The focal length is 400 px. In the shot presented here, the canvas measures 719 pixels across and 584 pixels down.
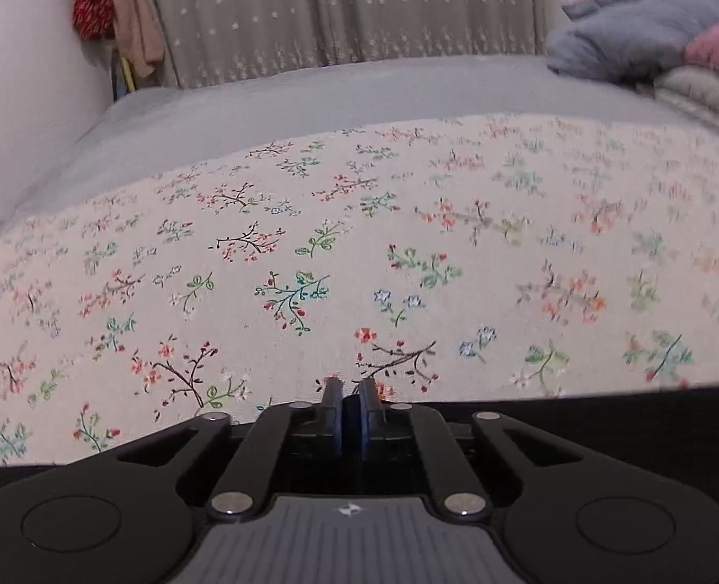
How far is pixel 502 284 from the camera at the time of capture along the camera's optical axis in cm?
20.0

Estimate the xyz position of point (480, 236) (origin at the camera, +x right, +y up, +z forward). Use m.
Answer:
(0.074, 0.034, 0.234)

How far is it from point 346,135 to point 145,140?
0.419 metres

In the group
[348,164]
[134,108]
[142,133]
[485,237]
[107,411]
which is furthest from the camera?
[134,108]

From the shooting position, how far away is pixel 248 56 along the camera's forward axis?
176.6 cm

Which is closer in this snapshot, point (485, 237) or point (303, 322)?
point (303, 322)

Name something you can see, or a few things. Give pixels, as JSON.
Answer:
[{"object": "crumpled blue-grey blanket", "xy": [637, 25]}, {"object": "white wall", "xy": [8, 68]}]

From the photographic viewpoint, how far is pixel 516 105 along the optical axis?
19.80 inches

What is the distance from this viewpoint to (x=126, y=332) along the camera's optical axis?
8.08 inches

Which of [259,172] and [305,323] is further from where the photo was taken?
[259,172]

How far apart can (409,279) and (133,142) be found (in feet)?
2.163

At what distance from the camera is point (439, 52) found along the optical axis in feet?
6.044

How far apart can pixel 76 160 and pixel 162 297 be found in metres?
0.678

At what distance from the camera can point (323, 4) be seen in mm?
1605

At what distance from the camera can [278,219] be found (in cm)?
27.8

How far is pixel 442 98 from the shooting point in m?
0.554

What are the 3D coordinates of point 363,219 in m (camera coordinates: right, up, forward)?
(0.003, 0.048, 0.264)

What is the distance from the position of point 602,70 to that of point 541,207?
761mm
